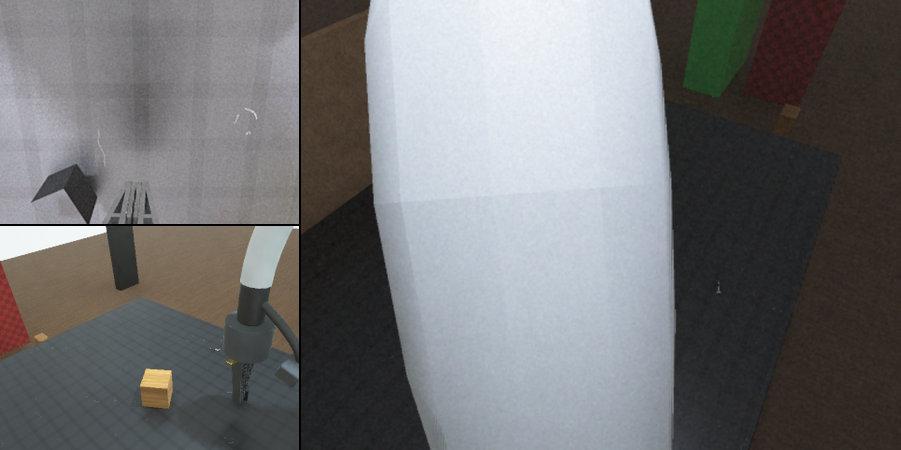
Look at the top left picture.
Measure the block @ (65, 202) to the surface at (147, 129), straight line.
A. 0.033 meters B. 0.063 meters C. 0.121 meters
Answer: B
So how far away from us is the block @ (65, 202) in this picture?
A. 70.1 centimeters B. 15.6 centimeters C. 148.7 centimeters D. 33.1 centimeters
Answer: B
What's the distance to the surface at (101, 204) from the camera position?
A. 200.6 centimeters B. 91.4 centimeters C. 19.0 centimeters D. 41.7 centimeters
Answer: C
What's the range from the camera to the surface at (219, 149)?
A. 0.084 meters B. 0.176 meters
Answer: B
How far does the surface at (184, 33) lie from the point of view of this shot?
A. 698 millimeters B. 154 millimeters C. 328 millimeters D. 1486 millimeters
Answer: B
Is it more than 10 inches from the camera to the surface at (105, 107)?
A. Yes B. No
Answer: B
